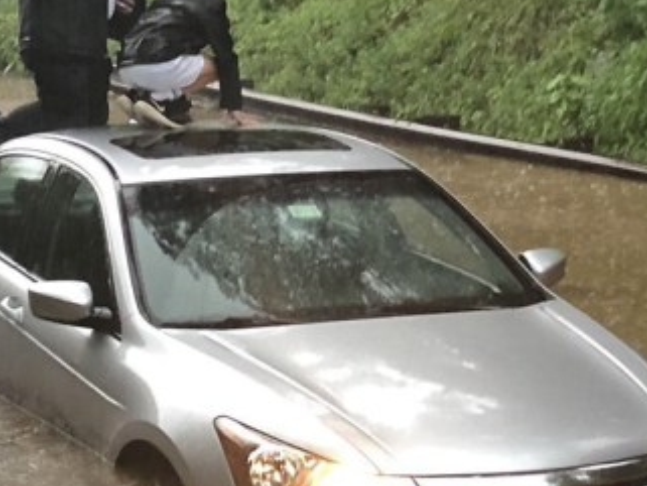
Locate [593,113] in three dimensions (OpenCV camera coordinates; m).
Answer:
(2.13, -1.02, 17.62)

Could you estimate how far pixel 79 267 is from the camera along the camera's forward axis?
8160 mm

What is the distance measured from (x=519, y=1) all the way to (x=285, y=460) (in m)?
14.0

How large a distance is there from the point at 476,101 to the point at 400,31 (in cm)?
212

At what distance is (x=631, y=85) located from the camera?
17.4m

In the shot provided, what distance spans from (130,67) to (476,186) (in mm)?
4512

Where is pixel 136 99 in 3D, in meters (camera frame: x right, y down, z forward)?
(-1.02, -0.78, 12.13)

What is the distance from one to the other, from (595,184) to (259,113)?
18.8 ft

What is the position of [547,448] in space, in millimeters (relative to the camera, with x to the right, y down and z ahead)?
(672, 618, 6710)

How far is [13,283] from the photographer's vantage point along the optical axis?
8616mm

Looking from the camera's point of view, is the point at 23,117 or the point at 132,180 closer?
the point at 132,180

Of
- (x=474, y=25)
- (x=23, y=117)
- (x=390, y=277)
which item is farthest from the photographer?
(x=474, y=25)

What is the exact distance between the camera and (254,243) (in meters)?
7.96

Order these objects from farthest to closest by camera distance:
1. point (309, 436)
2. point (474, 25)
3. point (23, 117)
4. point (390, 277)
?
point (474, 25)
point (23, 117)
point (390, 277)
point (309, 436)

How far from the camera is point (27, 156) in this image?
29.9 feet

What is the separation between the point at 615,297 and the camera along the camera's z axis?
11536 millimetres

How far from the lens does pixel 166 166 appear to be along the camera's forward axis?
8362mm

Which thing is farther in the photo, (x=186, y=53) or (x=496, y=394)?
(x=186, y=53)

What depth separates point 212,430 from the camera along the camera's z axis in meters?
6.93

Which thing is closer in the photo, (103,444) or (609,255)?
(103,444)

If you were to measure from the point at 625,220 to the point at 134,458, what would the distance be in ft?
23.7

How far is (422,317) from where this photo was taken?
7.63 m

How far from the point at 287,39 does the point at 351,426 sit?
1620 centimetres
